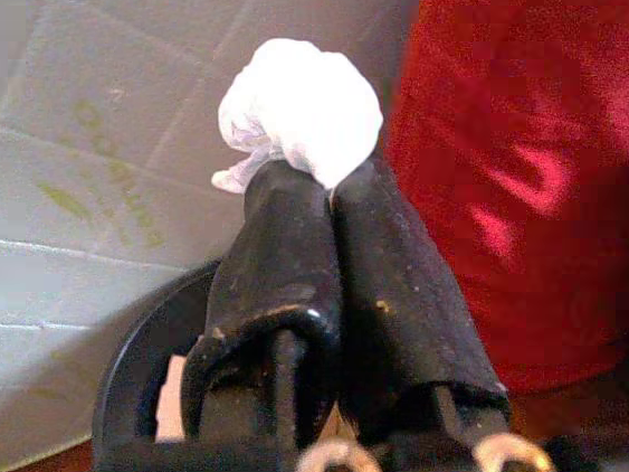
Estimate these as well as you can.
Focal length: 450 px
**Question:** Find the depth of the crumpled white paper ball near [298, 109]. Report lengths in centimeters. Just the number.
**Answer:** 7

**Question:** Identify whichever of the point at [435, 159] and the point at [16, 358] lies farther from the camera.
**Answer:** point at [16, 358]

**Question:** Need depth of the point at [191, 137] from the camera. Report lengths in centimeters. Just the number.
**Answer:** 36

**Question:** Estimate the distance between the camera and the point at [548, 66]. Report lengths in centimeters. Just the number.
**Answer:** 26

**Question:** Based on this photo, what's the distance between the point at [548, 66] and the point at [435, 159]? Report lengths in centimeters. Just the number.
**Answer:** 10

**Question:** Are the camera and the point at [320, 427] less than 15 cm apart?
**Answer:** yes

**Question:** What distance is the point at [91, 324] from the camera at? Report lengths in centimeters. Just the number.
**Answer:** 46

